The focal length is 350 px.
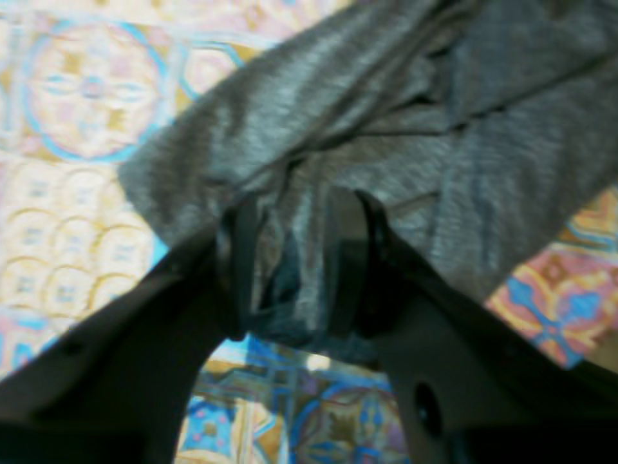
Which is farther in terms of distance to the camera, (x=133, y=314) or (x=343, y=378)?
(x=343, y=378)

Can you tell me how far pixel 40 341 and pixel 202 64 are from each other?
0.184 metres

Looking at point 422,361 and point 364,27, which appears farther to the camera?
point 364,27

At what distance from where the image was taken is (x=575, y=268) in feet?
0.627

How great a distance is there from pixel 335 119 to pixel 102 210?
141 mm

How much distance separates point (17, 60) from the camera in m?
0.203

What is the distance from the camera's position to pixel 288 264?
0.188 m

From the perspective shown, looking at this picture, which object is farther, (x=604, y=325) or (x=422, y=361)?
(x=604, y=325)

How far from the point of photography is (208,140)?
17.6 cm

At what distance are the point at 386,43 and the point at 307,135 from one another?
0.061 m

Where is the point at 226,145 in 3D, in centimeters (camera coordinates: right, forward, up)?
(-4.2, 17.7, 4.3)

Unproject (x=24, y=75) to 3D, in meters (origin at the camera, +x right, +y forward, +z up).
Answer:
(-0.169, 0.203, 0.093)

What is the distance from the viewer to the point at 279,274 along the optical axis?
7.42 inches

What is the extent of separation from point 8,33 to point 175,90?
0.111 meters

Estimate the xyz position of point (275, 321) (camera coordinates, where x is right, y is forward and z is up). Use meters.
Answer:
(-0.018, 0.187, -0.048)

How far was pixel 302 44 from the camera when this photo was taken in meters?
0.183

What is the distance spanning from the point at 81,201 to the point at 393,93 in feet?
0.603

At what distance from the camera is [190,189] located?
0.587 ft

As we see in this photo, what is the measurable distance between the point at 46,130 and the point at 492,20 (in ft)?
0.839

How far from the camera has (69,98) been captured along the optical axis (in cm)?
20.1

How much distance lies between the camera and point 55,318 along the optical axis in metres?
0.196
